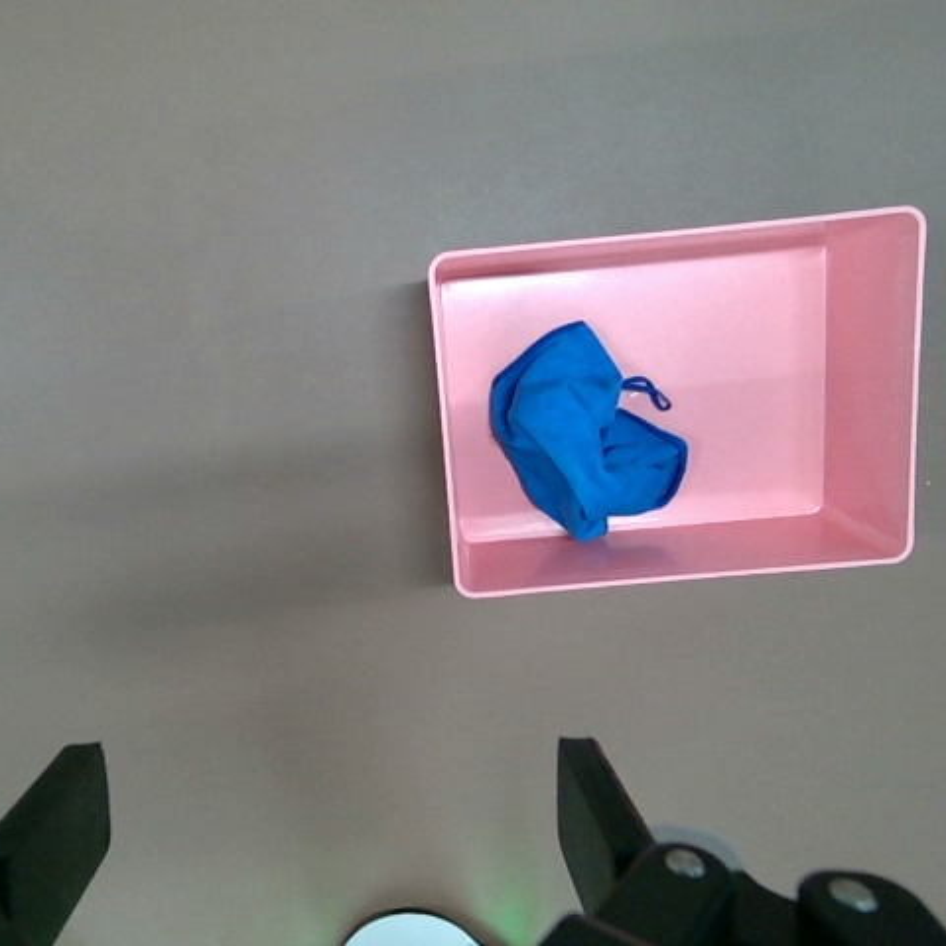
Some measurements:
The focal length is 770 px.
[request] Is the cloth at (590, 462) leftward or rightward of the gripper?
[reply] right
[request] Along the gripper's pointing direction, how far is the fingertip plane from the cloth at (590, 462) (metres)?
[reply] approximately 0.393 m
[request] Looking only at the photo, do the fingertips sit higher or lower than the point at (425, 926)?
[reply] higher
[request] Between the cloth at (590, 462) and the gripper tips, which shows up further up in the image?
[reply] the cloth at (590, 462)
